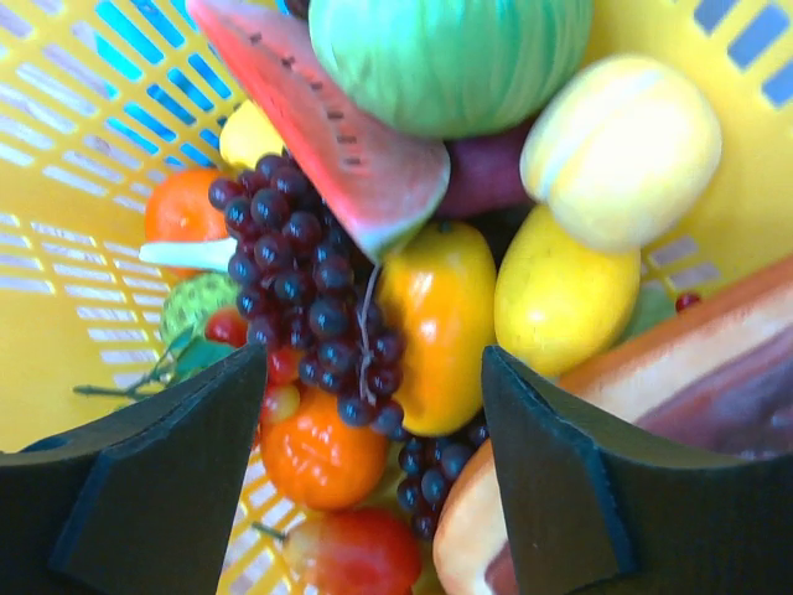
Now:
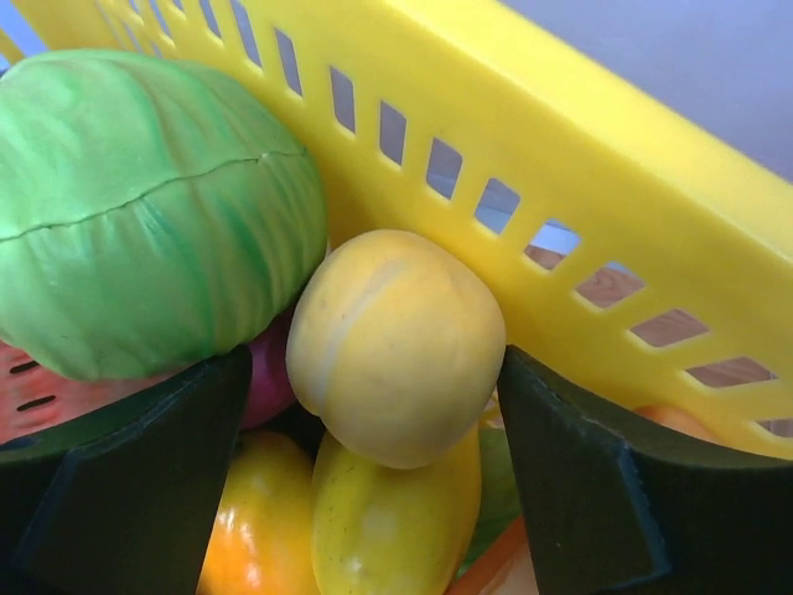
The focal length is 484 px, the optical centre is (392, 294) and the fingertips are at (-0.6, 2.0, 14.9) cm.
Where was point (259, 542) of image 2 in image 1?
[444, 303]
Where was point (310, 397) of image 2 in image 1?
[543, 179]
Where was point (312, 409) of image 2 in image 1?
[540, 191]
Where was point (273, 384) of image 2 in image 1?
[489, 183]
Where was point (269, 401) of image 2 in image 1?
[486, 193]
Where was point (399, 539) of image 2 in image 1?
[579, 305]
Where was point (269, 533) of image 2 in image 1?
[452, 298]
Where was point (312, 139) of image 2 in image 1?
out of view
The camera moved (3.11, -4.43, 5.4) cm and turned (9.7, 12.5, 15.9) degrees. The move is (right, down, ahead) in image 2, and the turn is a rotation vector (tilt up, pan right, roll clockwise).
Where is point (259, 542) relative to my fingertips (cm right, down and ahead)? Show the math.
In image 1: (444, 303)
Lens distortion: small
With the camera's turn undone = (444, 303) rotated by (-9.7, -12.5, -15.9) degrees = (351, 385)
Shift in y = 385 - 542 = -157 px
Pixels from centre = 385 - 294 = 91 px
Depth = (focal length · move down - pixels from centre · move ahead) / shift = (484 · (-4.43) - 91 · 5.4) / (-157) = (-2144.12 - 491.4) / (-157) = -2635.52 / (-157) = 16.8 cm
Right of the camera = (x - centre x) · depth / focal length = (259 - 392) · 16.8 / 484 = -4.6 cm
Down from the camera = (y - centre y) · depth / focal length = (542 - 294) · 16.8 / 484 = 8.6 cm
Offset = (right, down, depth) - fingertips = (-4.6, 8.6, 16.8) - (-0.6, 2.0, 14.9) = (-4.0, 6.6, 1.9) cm
Would closing now pinch that exact spot? no
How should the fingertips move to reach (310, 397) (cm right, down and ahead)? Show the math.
In image 1: (543, 179)
Lens distortion: small
With the camera's turn undone = (543, 179) rotated by (-9.7, -12.5, -15.9) degrees = (408, 245)
Shift in y = 245 - 397 = -152 px
Pixels from centre = 245 - 294 = -49 px
Depth = (focal length · move down - pixels from centre · move ahead) / shift = (484 · (-4.43) - (-49) · 5.4) / (-152) = (-2144.12 - (-264.6)) / (-152) = -1879.52 / (-152) = 12.4 cm
Right of the camera = (x - centre x) · depth / focal length = (310 - 392) · 12.4 / 484 = -2.1 cm
Down from the camera = (y - centre y) · depth / focal length = (397 - 294) · 12.4 / 484 = 2.6 cm
Offset = (right, down, depth) - fingertips = (-2.1, 2.6, 12.4) - (-0.6, 2.0, 14.9) = (-1.5, 0.6, -2.5) cm
Would closing now pinch that exact spot? maybe
